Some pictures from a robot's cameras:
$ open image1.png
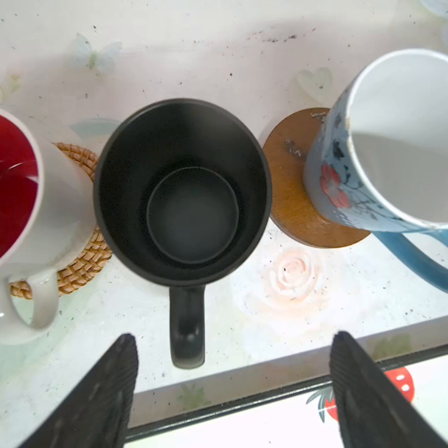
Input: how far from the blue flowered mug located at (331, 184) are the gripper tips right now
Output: I estimate 0.095 m.
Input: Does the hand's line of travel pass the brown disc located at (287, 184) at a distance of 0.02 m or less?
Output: No.
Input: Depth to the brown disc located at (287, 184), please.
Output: 0.236 m, roughly.
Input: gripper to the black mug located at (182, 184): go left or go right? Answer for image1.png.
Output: For the black mug located at (182, 184), it's left.
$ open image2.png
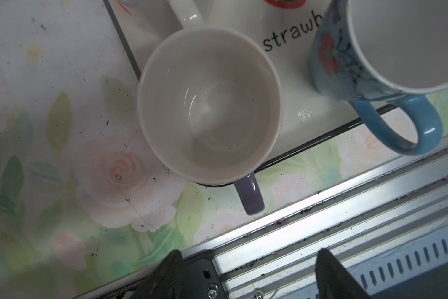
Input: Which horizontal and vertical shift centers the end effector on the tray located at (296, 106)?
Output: Translate 0.050 m to the right and 0.031 m up.
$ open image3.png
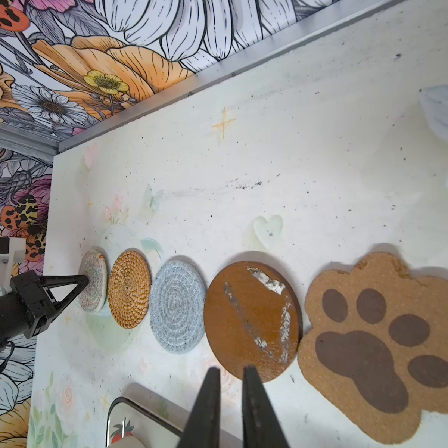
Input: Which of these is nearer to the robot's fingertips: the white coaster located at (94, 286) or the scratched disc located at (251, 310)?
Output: That's the scratched disc.
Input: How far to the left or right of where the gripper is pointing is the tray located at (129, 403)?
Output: Close to 0.132 m to the left.
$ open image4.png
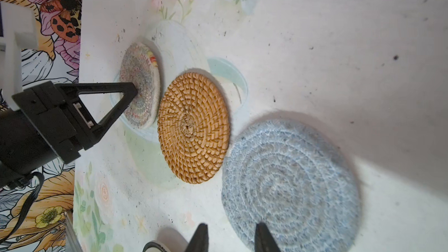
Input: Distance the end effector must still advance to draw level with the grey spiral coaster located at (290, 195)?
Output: Roughly 0.036 m ahead of the tips.
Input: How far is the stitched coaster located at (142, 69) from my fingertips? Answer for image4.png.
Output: That's about 0.217 m.
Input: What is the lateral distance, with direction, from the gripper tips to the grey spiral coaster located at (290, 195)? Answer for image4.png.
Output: Roughly 0.044 m to the right.
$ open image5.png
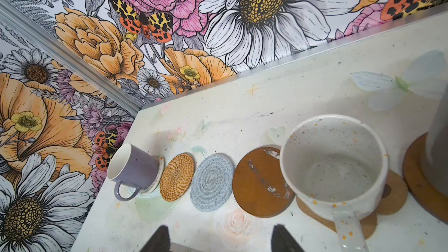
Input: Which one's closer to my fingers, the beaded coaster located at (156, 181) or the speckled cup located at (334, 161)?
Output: That would be the speckled cup.
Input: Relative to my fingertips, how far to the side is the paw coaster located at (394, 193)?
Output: Roughly 0.203 m to the right.
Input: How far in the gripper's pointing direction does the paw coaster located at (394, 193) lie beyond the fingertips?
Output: Around 0.094 m to go.
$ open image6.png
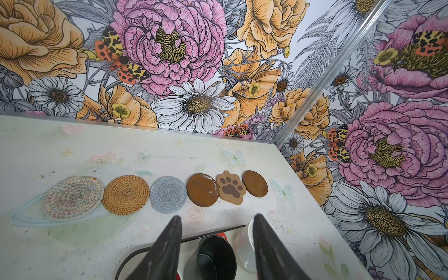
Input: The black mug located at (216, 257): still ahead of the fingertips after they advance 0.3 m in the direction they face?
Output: No.
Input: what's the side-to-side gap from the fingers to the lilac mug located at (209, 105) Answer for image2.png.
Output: For the lilac mug located at (209, 105): 0.039 m to the left.
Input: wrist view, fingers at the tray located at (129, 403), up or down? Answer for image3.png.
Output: Looks like down.
